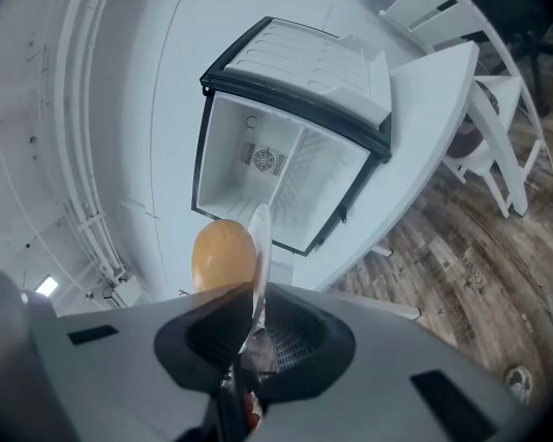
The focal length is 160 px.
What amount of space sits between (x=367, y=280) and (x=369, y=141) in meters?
1.114

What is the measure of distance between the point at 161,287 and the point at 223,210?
331.0 centimetres

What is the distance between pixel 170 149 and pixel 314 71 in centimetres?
126.4

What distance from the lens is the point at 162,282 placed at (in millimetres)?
2468

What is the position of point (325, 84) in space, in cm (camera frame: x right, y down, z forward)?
(11.5, -30.0, 26.8)

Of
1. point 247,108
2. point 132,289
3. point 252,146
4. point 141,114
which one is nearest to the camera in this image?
point 247,108

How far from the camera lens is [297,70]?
0.879 feet

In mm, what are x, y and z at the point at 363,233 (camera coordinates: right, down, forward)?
(201, 32, 343)

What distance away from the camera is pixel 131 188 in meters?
1.332

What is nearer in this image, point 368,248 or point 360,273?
point 368,248

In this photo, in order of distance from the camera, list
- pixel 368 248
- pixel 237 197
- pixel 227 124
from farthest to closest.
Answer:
1. pixel 237 197
2. pixel 227 124
3. pixel 368 248

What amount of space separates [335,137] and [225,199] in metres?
0.435

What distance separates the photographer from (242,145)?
546mm

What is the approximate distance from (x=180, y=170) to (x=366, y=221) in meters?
1.370

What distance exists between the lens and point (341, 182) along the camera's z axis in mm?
423

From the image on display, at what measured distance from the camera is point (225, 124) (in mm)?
399

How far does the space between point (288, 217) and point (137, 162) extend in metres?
1.591

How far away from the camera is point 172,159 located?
1.091 meters

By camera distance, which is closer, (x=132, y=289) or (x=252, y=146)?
(x=252, y=146)

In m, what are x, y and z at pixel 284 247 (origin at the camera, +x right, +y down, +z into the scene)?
(0.029, 0.090, 0.535)

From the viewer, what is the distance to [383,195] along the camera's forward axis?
1.014ft

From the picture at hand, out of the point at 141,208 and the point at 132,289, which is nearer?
the point at 141,208

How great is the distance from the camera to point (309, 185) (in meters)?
0.606
